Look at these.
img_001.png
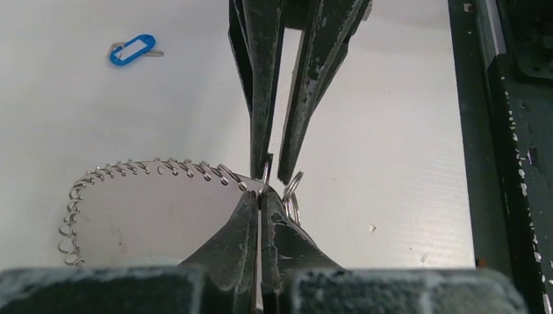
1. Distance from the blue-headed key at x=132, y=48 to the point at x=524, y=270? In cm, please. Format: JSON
{"estimate_cm": 37.3}
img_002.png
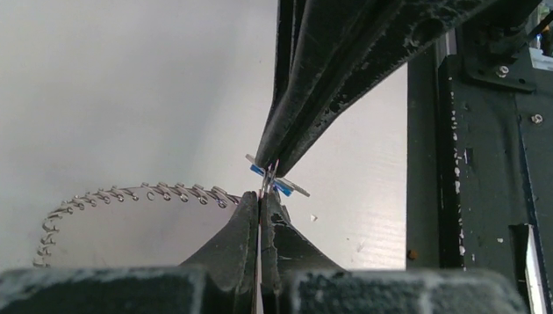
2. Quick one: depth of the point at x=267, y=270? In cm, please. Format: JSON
{"estimate_cm": 7.6}
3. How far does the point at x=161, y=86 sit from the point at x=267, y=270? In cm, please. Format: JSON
{"estimate_cm": 27.6}
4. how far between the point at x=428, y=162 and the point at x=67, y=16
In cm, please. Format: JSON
{"estimate_cm": 35.6}
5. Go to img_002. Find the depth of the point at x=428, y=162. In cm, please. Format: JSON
{"estimate_cm": 33.4}
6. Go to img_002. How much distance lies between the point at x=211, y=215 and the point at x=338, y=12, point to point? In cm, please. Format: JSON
{"estimate_cm": 9.8}
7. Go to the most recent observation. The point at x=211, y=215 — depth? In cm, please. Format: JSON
{"estimate_cm": 16.4}
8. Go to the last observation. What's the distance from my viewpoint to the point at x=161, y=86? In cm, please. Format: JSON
{"estimate_cm": 32.1}
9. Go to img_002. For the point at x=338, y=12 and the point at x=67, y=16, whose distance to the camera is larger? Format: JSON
{"estimate": "point at x=67, y=16"}
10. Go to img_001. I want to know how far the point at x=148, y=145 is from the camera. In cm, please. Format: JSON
{"estimate_cm": 30.5}
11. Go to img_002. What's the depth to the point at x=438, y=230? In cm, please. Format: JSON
{"estimate_cm": 30.5}
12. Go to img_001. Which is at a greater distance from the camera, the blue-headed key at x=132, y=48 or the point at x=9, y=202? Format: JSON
{"estimate": "blue-headed key at x=132, y=48"}
